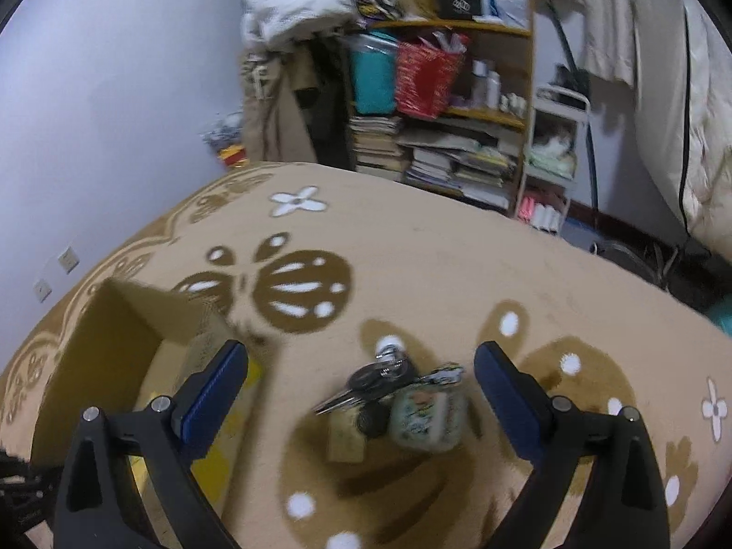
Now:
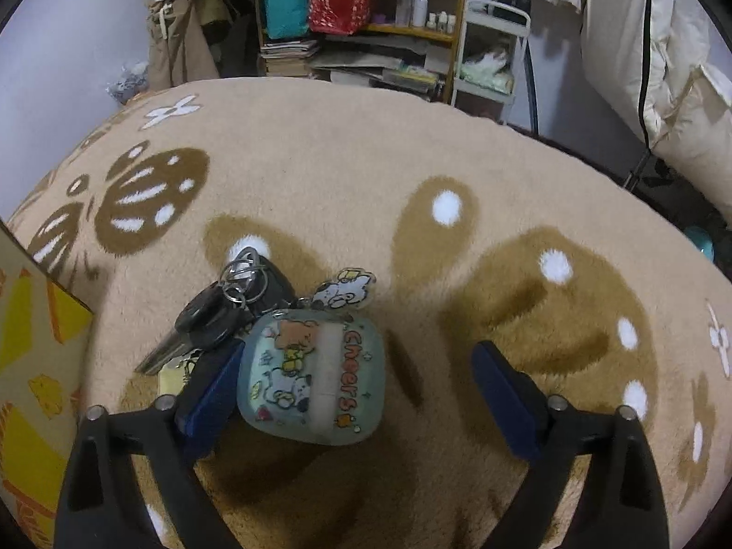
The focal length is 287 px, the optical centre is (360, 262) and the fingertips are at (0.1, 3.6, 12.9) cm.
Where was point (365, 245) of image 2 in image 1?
[459, 347]
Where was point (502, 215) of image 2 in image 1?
[543, 329]
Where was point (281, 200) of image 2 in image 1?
[408, 310]
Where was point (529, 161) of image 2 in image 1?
[572, 279]
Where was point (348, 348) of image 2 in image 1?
[450, 404]
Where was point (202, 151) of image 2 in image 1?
[344, 259]
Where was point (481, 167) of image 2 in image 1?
[535, 290]
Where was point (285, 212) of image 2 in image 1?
[411, 320]
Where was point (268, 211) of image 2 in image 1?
[401, 318]
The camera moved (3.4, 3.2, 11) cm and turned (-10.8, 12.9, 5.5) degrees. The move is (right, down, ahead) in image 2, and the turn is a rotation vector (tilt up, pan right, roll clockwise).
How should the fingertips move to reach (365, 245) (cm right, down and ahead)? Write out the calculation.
Same point in image 1: (459, 347)
Lens distortion: too large to triangulate
Depth: about 14.9 cm
Right of the camera = (x - centre x) * depth / focal length = (365 - 360) * 14.9 / 287 = 0.3 cm
Down from the camera = (y - centre y) * depth / focal length = (245 - 262) * 14.9 / 287 = -0.9 cm
Offset = (right, down, depth) - fingertips = (0.3, -0.9, 14.9) - (0.1, 3.6, 12.9) = (0.2, -4.5, 2.0) cm
If I closed now, would that point be between the fingertips? no
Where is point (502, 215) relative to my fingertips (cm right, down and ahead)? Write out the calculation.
Same point in image 1: (543, 329)
Lens distortion: too large to triangulate
Depth: about 16.4 cm
Right of the camera: about 9.0 cm
Down from the camera: about -3.0 cm
Offset = (right, down, depth) - fingertips = (9.0, -3.0, 16.4) - (0.1, 3.6, 12.9) = (8.9, -6.6, 3.5) cm
If I closed now, would that point be between the fingertips? no
